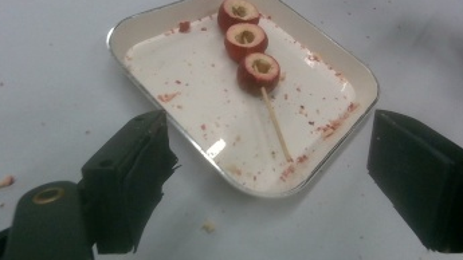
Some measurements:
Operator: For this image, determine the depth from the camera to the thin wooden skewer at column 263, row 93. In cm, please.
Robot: 18.7 cm
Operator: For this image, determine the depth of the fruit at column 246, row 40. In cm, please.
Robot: 21.0 cm
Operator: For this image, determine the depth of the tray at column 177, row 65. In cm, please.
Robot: 19.6 cm
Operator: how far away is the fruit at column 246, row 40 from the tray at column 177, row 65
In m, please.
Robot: 0.052 m
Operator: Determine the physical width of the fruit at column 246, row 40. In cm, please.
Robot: 2.9 cm
